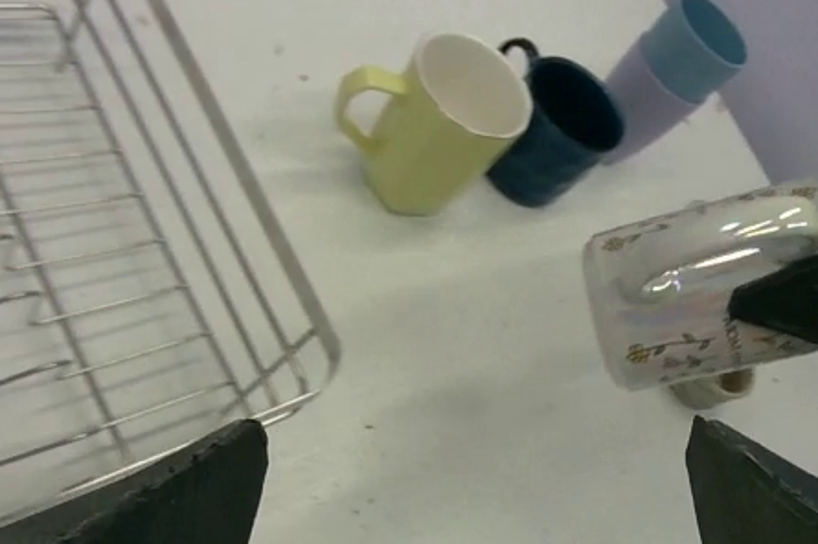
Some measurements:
Q1. Which way would you flick the navy mug near <568, 100>, left or right from the camera's view, to shrink its gap to the pale yellow mug near <421, 158>?
A1. Left.

Q2. A point one quarter of the way from the navy mug near <568, 100> toward the pale yellow mug near <421, 158> lies on which side of the navy mug near <568, 100>, right or left?
A2. Left.

